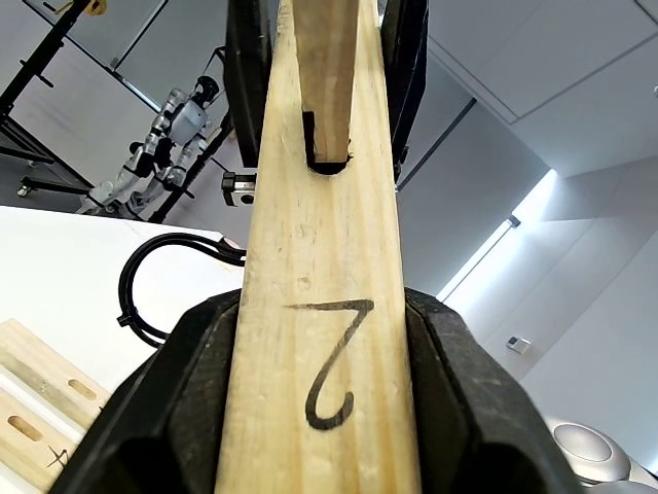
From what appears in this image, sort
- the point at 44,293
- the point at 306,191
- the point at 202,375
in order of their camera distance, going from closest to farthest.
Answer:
the point at 202,375
the point at 306,191
the point at 44,293

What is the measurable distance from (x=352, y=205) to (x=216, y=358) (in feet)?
0.17

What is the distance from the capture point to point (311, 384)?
6.7cm

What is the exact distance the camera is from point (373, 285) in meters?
0.08

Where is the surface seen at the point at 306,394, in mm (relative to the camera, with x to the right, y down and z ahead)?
(-5, 26, 66)

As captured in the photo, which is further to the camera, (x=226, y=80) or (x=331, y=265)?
(x=226, y=80)

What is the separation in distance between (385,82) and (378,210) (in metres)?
0.05

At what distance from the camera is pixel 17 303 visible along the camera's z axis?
1.245 ft

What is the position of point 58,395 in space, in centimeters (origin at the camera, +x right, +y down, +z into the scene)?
(-26.3, 12.2, 30.2)

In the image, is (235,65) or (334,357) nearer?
(334,357)

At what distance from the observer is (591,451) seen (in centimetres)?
22.8

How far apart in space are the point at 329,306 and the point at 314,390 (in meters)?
0.02

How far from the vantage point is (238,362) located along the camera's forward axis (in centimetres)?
7.0

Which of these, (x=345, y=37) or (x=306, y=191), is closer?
(x=345, y=37)

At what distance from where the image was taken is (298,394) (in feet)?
0.22

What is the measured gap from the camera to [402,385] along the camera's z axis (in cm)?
6.8

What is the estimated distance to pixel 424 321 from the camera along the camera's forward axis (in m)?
0.07

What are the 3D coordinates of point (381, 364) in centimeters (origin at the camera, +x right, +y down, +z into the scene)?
(1.2, 2.1, 7.0)

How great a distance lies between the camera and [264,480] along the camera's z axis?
2.35 inches

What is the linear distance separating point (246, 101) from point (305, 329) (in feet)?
0.28

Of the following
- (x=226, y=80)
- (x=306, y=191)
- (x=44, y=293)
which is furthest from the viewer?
(x=44, y=293)

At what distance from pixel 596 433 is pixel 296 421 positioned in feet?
0.97
